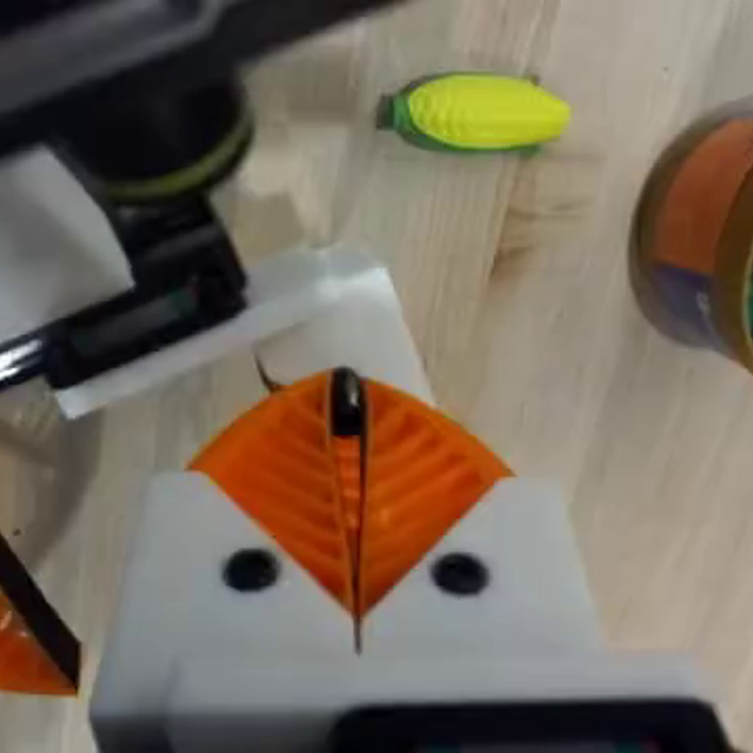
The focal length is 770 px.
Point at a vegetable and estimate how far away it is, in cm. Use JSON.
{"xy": [480, 111], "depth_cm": 34.2}
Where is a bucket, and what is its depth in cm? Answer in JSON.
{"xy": [685, 231], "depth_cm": 36.5}
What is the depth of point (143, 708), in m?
0.111
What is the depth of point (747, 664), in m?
0.550
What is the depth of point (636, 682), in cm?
9.7
